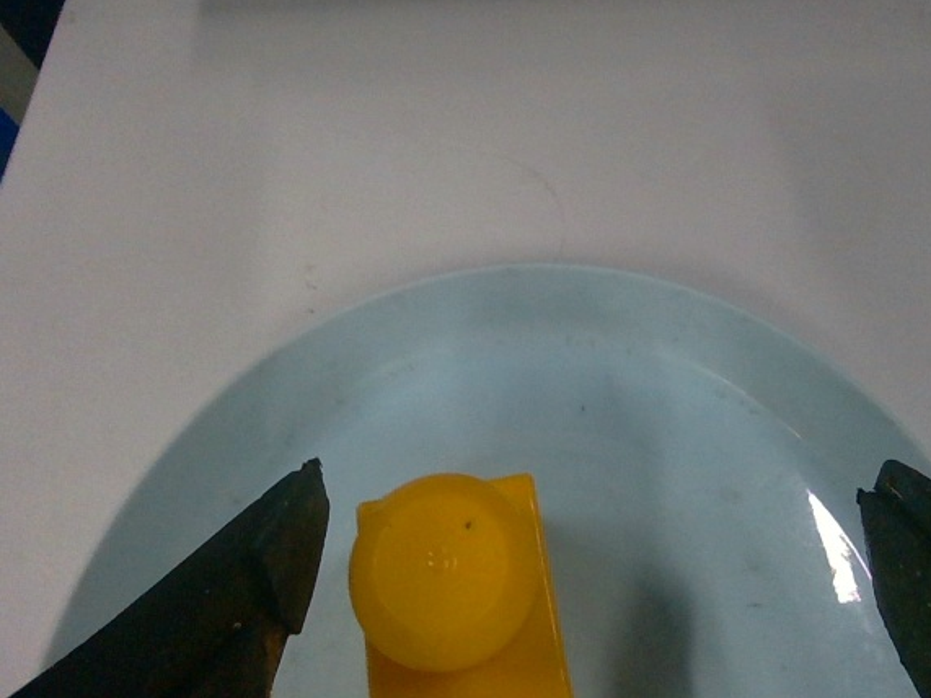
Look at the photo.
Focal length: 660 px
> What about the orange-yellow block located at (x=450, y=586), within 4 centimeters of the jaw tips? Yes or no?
Yes
